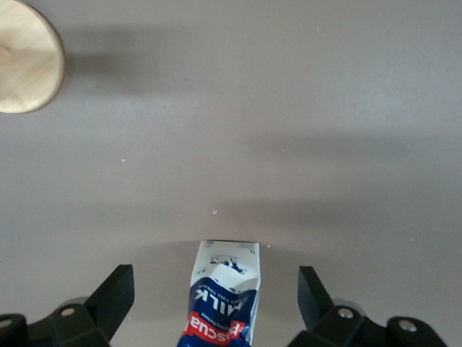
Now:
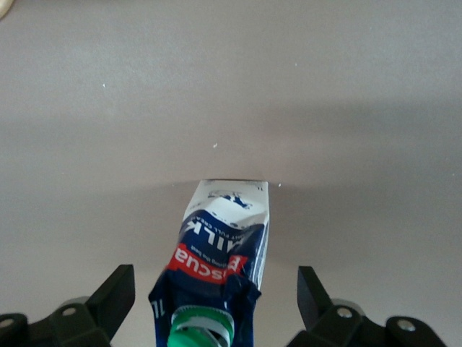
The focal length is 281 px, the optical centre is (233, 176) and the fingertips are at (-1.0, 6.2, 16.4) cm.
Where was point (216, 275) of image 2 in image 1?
[221, 337]
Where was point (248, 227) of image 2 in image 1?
[244, 292]
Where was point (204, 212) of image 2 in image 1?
[209, 280]
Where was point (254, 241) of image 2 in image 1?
[249, 307]
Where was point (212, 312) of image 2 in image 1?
out of view
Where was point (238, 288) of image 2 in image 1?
out of view
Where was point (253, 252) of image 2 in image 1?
[249, 318]
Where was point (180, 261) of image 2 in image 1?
[194, 327]
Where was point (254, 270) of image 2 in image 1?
[249, 335]
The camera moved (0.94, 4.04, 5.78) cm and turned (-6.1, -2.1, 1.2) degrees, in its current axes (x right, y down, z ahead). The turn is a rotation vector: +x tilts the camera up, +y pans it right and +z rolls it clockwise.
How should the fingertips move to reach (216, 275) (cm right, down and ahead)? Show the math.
Match in image 1: (221, 337)
Lens distortion: small, but the shift is too small to rely on once the turn is undone
Estimated depth ≈ 15.4 cm
Right of the camera = (x − centre x) × depth ÷ focal length = (216 − 233) × 15.4 ÷ 281 = -0.9 cm
Down from the camera = (y − centre y) × depth ÷ focal length = (275 − 176) × 15.4 ÷ 281 = 5.4 cm
From the fingertips = (right, down, depth) − fingertips = (-0.9, 5.4, 15.4) − (-1.0, 6.2, 16.4) = (0.1, -0.8, -1.0) cm
If I closed now, would that point be between the fingertips? yes
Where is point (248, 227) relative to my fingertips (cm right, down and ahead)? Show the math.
Match in image 1: (244, 292)
Lens distortion: small
Without the rotation = (244, 292) rotated by (6.1, 2.1, -1.2) degrees = (256, 258)
Parallax in y = 258 − 227 = 31 px
Pixels from centre = 258 − 176 = 82 px
Depth = (focal length × move down − pixels from centre × move ahead) ÷ parallax = (281 × 4.04 − 82 × 5.78) ÷ 31 = (1135.24 − 473.96) ÷ 31 = 661.28 ÷ 31 = 21.3 cm
Right of the camera = (x − centre x) × depth ÷ focal length = (248 − 233) × 21.3 ÷ 281 = 1.1 cm
Down from the camera = (y − centre y) × depth ÷ focal length = (227 − 176) × 21.3 ÷ 281 = 3.9 cm
From the fingertips = (right, down, depth) − fingertips = (1.1, 3.9, 21.3) − (-1.0, 6.2, 16.4) = (2.1, -2.3, 4.9) cm
If I closed now, would that point be between the fingertips? no
